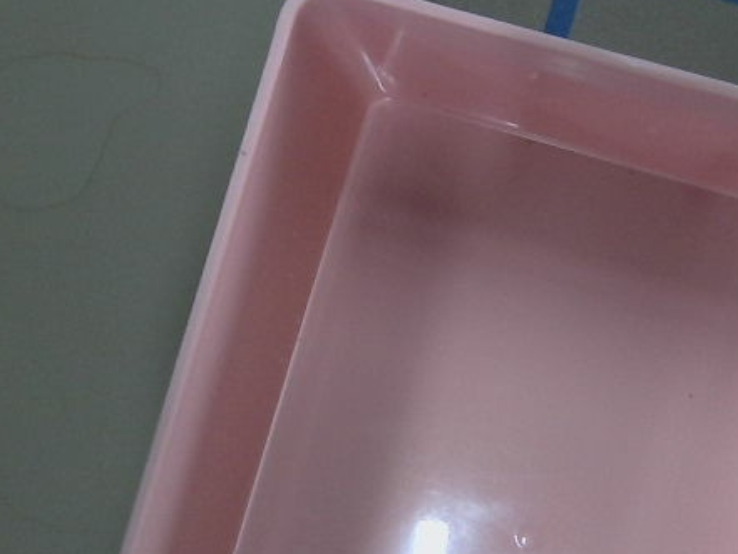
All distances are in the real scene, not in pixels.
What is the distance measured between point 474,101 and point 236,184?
108 millimetres

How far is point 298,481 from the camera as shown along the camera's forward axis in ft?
1.054

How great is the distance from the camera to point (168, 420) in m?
0.223

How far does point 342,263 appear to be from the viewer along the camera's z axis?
0.316m

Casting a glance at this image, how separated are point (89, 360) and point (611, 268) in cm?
21.9

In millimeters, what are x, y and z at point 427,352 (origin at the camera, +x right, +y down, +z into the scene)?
(24, 30, 312)

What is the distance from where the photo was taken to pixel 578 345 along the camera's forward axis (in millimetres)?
303

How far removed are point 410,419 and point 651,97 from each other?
159 mm

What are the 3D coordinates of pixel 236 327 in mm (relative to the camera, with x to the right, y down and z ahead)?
(-42, 16, 248)

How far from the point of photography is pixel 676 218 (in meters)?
0.296

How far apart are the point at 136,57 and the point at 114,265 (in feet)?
0.288

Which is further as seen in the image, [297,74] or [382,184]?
[382,184]

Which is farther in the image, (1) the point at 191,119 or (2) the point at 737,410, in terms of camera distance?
(1) the point at 191,119

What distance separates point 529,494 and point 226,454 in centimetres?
12.0

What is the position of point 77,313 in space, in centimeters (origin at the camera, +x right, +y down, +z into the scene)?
(-12.3, 1.5, 33.6)

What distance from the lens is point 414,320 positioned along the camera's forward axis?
312 millimetres

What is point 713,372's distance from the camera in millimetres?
295

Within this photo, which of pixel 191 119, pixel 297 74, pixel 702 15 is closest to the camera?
pixel 297 74

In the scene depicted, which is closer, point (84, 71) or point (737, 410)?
point (737, 410)

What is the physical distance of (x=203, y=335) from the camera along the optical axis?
8.80 inches

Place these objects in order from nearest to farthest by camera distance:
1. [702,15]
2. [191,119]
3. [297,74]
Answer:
[297,74]
[702,15]
[191,119]

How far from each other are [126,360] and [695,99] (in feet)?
0.800

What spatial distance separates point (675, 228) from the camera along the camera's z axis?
296 millimetres
